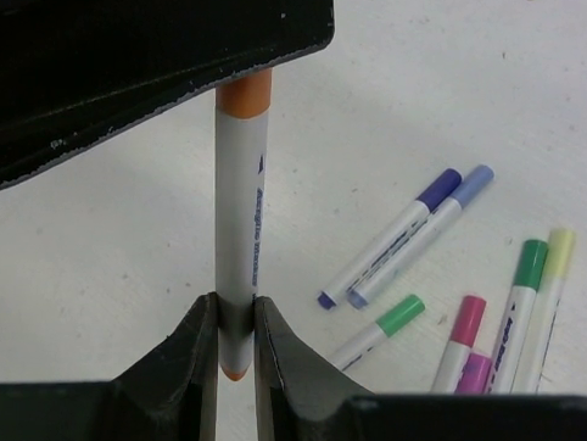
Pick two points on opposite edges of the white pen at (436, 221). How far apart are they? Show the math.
Actual size: about 12.4 cm
Endpoints: (352, 304), (491, 169)
Size in the image = sqrt((491 - 352)^2 + (304 - 169)^2) = 194 px
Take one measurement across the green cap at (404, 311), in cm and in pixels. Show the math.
Actual size: about 3.0 cm
Endpoints: (381, 329), (420, 300)
Size in the image = sqrt((420 - 381)^2 + (329 - 300)^2) = 49 px
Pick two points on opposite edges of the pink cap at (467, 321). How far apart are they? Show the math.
Actual size: about 2.9 cm
Endpoints: (461, 342), (476, 296)
Size in the image = sqrt((476 - 461)^2 + (342 - 296)^2) = 48 px
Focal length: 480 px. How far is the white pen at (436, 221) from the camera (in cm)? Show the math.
Depth = focal length * actual size / size in the image = 480 * 12.4 / 194 = 30.7 cm
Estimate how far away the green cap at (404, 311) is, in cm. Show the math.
Depth = focal length * actual size / size in the image = 480 * 3.0 / 49 = 29.4 cm
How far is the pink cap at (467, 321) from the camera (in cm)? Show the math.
Depth = focal length * actual size / size in the image = 480 * 2.9 / 48 = 29.0 cm
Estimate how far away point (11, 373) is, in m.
0.362
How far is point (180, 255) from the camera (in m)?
0.348
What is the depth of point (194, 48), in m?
0.084
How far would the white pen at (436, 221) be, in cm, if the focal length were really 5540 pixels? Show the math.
Depth = focal length * actual size / size in the image = 5540 * 12.4 / 194 = 354.1 cm
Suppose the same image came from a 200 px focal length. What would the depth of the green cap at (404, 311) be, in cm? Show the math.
Depth = focal length * actual size / size in the image = 200 * 3.0 / 49 = 12.2 cm
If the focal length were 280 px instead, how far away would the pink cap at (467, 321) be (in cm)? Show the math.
Depth = focal length * actual size / size in the image = 280 * 2.9 / 48 = 16.9 cm
